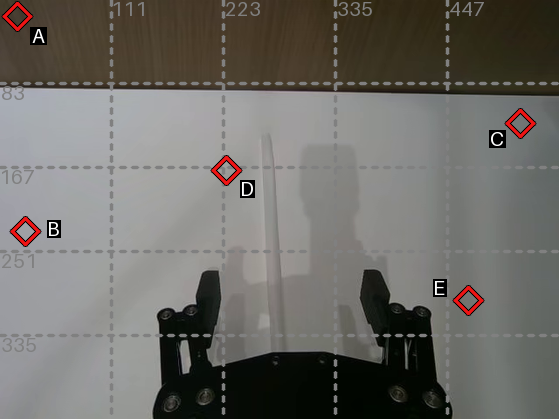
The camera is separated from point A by 26.5 cm.
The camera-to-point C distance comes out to 42.5 cm.
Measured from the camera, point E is 24.2 cm away.
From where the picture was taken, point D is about 28.5 cm away.
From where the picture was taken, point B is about 22.9 cm away.
